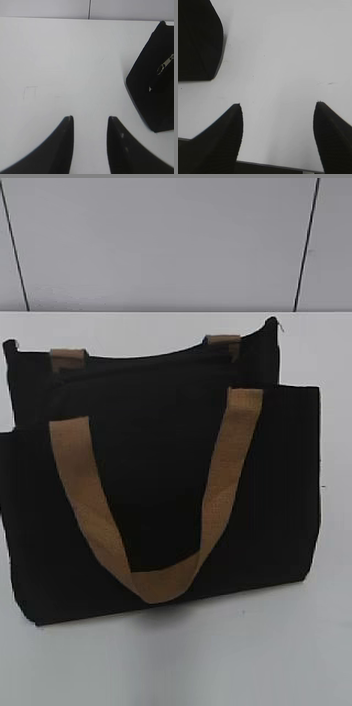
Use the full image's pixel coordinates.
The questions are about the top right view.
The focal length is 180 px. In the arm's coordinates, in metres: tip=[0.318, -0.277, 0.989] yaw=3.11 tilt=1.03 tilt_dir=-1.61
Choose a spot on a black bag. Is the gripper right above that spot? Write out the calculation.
Black bag: pixel (189, 40)
Spot straight below the gripper: (275, 169)
Gap right in the picture ≈ -0.154 m
Gap up in the picture ≈ 0.198 m
Picture right, in the arm's axes = (cos(yaw), sin(yaw)) = (cos(3.11), sin(3.11)) = (-1.000, 0.032)
Picture up, in the arm's axes = (-sin(yaw), cos(yaw)) = (-0.032, -1.000)
Move = gap right × picture right + gap up × picture up = -0.154 × (-1.000, 0.032) + 0.198 × (-0.032, -1.000) = (0.148, -0.203) m
Target = tip + move = (0.318, -0.277) + (0.148, -0.203) = (0.466, -0.480) m
Distance to move = √(0.148² + (-0.203)²) = 0.251 m
Lined up (within 0.02 m)? 0.251 ≥ 0.02, so no
